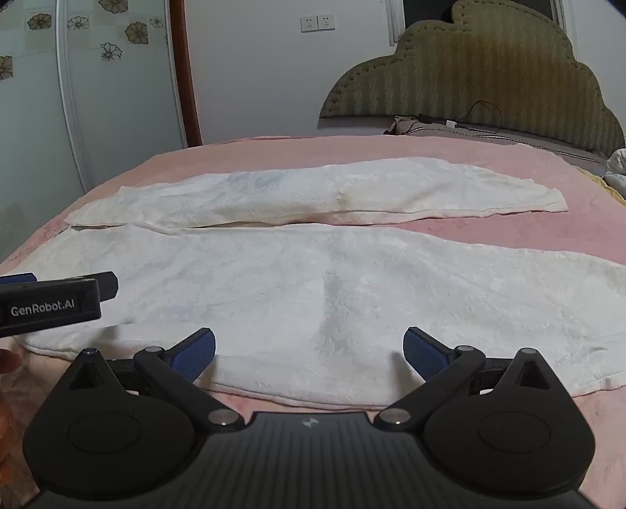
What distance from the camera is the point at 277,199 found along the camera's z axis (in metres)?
0.316

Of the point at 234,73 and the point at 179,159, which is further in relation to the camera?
the point at 234,73

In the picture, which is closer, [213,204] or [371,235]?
[371,235]

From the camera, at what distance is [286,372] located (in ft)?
0.551

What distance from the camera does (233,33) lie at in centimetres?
131.3

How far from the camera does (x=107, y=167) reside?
980 millimetres

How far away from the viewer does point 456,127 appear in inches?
50.59

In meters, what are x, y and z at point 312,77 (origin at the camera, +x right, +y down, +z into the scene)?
(0.003, -1.052, 1.421)

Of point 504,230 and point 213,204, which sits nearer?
point 504,230

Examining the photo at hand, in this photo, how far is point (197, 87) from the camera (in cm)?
151.2

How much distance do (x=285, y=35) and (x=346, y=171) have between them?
1.538 m

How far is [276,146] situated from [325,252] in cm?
49.7

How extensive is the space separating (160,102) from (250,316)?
165.5cm

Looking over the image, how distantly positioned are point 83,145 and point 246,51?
1.089m

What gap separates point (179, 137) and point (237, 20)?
822 mm

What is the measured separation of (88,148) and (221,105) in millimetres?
947

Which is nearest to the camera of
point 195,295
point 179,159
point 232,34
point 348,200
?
point 195,295

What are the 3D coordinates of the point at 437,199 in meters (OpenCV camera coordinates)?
(0.148, -0.076, 0.319)

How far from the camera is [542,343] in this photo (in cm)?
15.8

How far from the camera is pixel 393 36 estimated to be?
1224 millimetres

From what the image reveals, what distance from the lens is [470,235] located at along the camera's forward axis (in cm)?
26.8

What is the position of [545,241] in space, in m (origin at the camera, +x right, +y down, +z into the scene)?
(0.254, -0.025, 0.244)

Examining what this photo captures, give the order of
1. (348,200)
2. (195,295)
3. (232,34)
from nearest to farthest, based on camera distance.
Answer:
(195,295)
(348,200)
(232,34)
